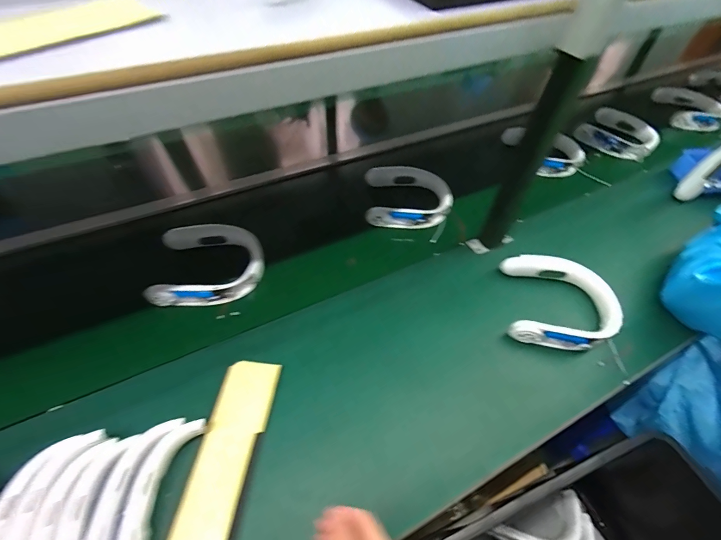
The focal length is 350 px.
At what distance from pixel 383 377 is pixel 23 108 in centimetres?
70.5

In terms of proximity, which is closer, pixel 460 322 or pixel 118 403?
pixel 118 403

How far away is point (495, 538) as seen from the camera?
0.724m

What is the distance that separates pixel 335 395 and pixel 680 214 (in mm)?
1028

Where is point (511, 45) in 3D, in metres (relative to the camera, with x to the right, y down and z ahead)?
(0.207, -0.308, 0.475)

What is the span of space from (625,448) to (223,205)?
1.025 m

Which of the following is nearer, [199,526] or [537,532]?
[199,526]

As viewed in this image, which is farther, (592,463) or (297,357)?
(297,357)

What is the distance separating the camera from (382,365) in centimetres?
77.6

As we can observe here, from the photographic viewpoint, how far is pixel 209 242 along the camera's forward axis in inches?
29.91

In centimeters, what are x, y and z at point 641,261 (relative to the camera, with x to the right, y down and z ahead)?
(61.1, -1.9, 75.5)

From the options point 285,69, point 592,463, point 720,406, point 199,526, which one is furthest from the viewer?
point 720,406

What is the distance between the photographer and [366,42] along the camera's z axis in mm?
362

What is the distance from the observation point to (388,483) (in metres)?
0.747

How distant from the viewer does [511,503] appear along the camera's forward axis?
524 mm

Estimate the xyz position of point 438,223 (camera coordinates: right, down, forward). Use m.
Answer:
(0.193, -0.114, 0.854)

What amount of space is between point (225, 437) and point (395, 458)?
1.316 feet

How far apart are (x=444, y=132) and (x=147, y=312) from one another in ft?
3.129

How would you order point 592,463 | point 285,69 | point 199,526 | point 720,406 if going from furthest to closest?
point 720,406 > point 592,463 > point 199,526 > point 285,69

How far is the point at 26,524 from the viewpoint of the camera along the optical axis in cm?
41.8

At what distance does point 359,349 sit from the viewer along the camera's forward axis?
2.505 feet

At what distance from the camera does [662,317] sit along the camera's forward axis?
0.704 meters

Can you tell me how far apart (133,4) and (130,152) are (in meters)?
0.684
